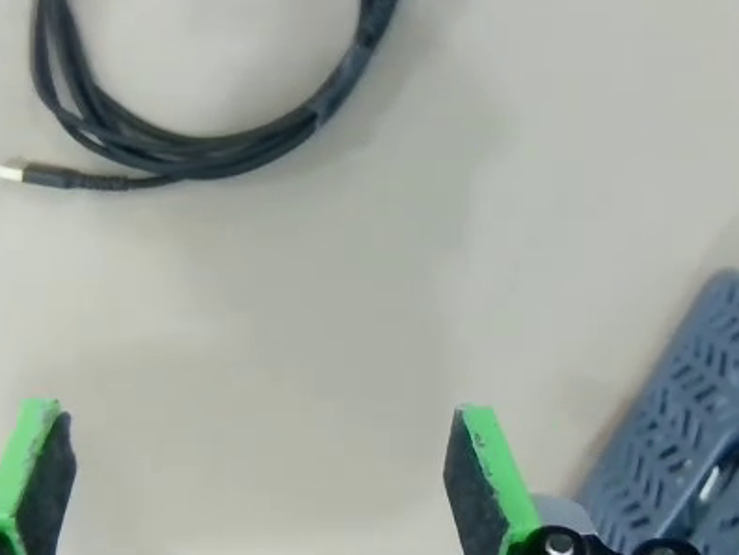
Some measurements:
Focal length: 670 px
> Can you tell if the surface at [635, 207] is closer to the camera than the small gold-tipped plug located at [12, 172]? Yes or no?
no
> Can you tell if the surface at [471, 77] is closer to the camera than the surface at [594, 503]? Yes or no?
yes
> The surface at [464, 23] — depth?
27.4 centimeters
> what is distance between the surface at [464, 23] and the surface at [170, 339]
19.2 centimeters
